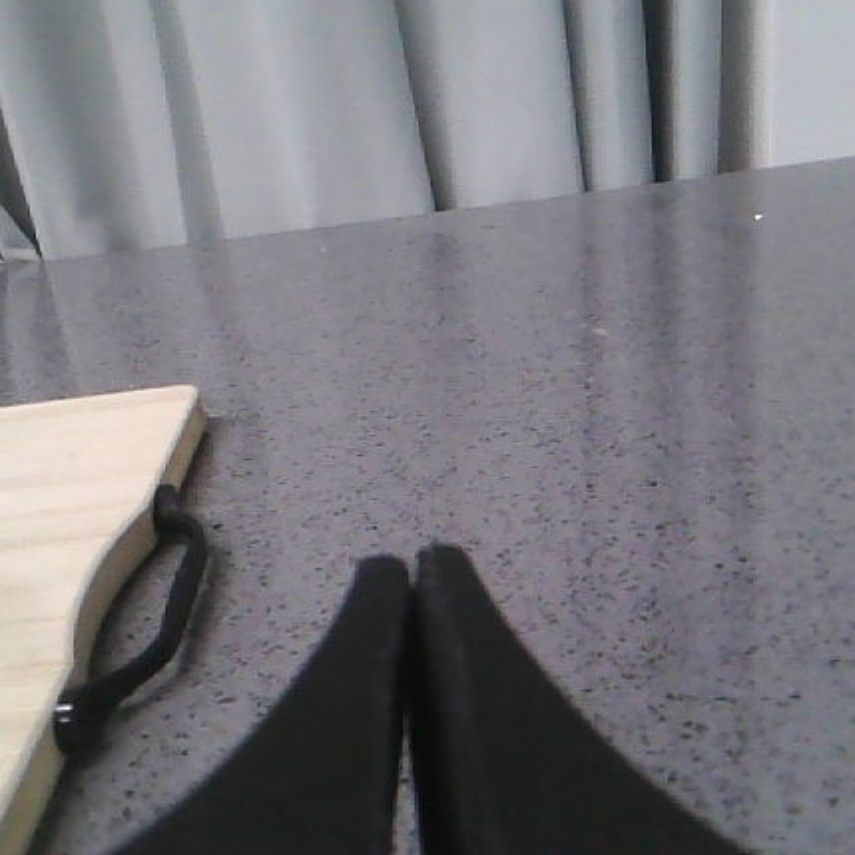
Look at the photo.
Does a leftward nudge carry the black strap handle located at <84, 706> away from the centre or toward the centre of the image?
Answer: away from the centre
For someone facing the lens head-on, which arm, right or left, would have to reach across their body to touch the pale wooden board located at <0, 527>?
Answer: left
Does moving the pale wooden board located at <0, 527> to the image centre require increasing its x-coordinate?
Answer: yes
